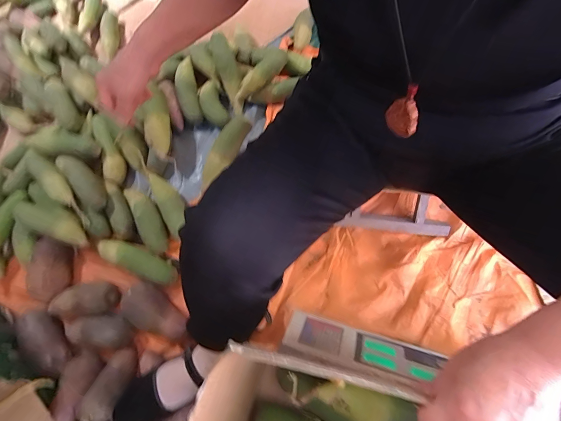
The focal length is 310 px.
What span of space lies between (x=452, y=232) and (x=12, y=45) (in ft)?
4.918

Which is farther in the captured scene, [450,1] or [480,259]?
[480,259]

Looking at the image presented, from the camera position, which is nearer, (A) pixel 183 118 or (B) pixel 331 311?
(B) pixel 331 311

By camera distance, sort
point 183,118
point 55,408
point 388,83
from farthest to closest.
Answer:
1. point 183,118
2. point 55,408
3. point 388,83

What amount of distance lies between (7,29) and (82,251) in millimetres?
997

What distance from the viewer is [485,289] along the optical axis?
63.5 cm

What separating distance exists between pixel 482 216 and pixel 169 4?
1.776 feet

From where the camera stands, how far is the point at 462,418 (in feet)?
0.753

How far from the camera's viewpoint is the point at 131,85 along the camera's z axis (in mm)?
459

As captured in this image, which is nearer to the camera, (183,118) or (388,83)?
(388,83)

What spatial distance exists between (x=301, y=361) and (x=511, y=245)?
1.077 feet

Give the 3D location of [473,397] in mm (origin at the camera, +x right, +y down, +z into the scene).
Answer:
(148, 144, 230)

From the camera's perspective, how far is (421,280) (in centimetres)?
64.4

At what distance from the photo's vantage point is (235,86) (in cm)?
87.6

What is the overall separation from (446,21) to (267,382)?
0.527 metres

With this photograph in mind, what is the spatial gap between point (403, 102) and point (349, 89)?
0.104 metres

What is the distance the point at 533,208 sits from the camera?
396 millimetres

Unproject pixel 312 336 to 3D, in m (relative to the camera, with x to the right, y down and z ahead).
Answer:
(0.061, 0.241, 0.583)

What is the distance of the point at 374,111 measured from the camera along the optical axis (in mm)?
375

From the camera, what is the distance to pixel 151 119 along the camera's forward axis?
0.769m

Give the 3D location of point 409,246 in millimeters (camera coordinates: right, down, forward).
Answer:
(286, 80, 670)

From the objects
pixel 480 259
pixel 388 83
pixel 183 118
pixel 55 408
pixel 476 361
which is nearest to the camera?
pixel 476 361

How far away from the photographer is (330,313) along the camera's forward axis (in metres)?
0.636
